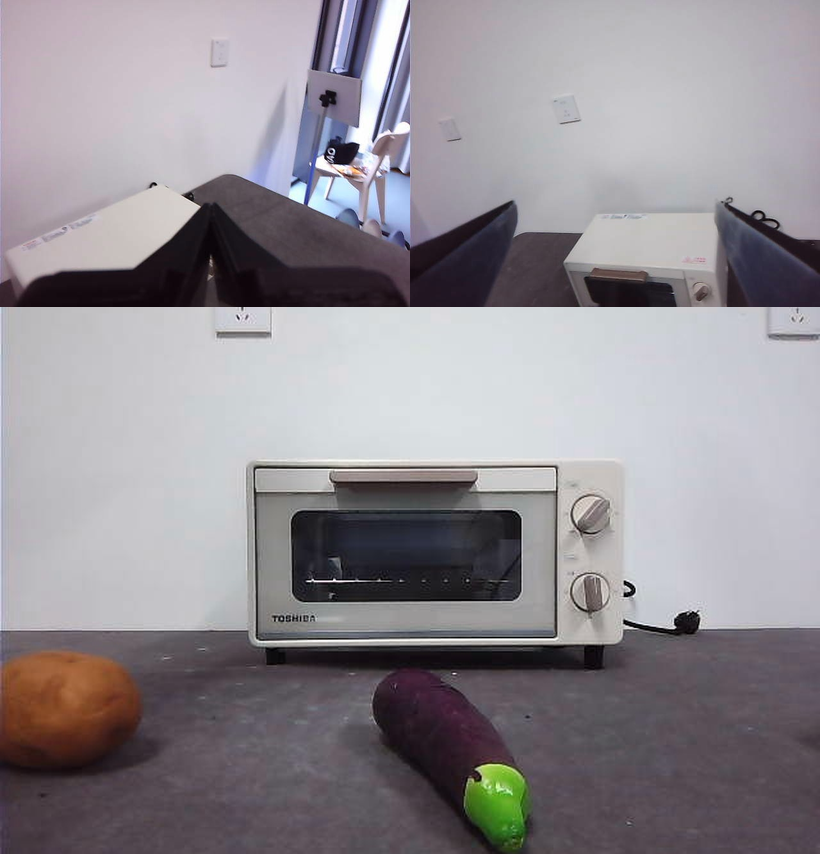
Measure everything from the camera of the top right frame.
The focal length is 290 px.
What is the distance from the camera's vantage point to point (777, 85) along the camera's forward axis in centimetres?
74.0

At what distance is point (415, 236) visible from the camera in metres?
1.46

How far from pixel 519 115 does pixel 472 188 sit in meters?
0.47

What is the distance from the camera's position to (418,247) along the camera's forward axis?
3.32 inches

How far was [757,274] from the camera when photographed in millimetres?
101

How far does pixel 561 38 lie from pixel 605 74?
172 millimetres

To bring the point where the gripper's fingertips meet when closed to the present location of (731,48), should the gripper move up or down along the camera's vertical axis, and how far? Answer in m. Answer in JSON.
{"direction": "up", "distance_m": 0.294}

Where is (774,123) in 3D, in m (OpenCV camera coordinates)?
(0.411, -0.079, 0.775)

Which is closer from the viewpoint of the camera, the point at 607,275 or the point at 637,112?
the point at 607,275

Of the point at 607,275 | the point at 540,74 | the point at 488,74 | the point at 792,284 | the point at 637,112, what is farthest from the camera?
the point at 488,74

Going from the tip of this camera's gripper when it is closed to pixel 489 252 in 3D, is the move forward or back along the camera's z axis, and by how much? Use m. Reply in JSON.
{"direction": "back", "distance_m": 0.031}

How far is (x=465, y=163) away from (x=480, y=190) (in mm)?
131

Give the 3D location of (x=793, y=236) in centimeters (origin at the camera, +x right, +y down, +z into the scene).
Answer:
(52.1, 25.2, 87.0)

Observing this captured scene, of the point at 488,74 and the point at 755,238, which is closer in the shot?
the point at 755,238

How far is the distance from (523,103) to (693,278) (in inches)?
30.59

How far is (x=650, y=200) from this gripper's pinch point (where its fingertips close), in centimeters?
87.8

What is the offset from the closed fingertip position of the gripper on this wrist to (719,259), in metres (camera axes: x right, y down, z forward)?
(0.222, 0.214, 0.514)

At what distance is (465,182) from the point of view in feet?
4.18

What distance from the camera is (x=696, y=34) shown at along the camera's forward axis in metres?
0.76

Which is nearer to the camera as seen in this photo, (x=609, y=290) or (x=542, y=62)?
(x=609, y=290)

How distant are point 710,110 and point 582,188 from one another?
53.5 centimetres

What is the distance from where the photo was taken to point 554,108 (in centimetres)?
98.6

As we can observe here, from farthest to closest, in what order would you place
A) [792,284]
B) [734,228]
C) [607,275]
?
1. [607,275]
2. [734,228]
3. [792,284]

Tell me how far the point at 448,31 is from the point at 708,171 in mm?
998

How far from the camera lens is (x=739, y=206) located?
0.89 m

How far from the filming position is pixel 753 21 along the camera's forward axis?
706mm

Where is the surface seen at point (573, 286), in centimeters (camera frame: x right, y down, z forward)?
(-11.8, 33.9, 73.4)
